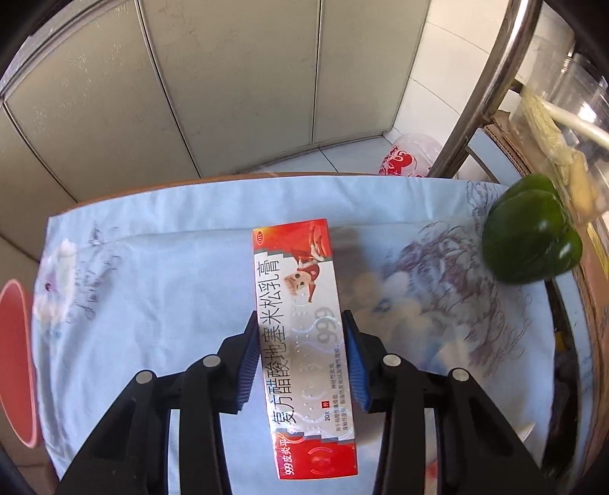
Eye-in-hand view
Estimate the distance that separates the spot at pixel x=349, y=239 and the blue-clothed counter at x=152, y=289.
13.8 centimeters
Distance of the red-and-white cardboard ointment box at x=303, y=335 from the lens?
10.4 centimeters
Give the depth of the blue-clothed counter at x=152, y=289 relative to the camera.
13.6 centimeters
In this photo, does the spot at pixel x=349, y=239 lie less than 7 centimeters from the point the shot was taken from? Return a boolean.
False
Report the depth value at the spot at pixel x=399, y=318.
13.7 centimeters
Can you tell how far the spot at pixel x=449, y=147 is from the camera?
26.0 centimeters
